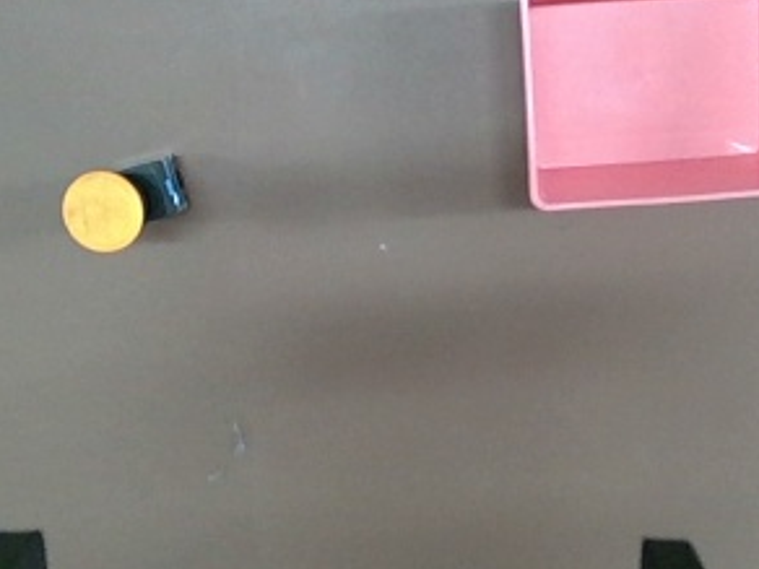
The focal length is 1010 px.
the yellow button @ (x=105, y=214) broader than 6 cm No.
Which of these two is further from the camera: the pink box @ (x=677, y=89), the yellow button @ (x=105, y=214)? The pink box.
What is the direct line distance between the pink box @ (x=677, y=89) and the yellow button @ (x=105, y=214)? 30.5 cm.
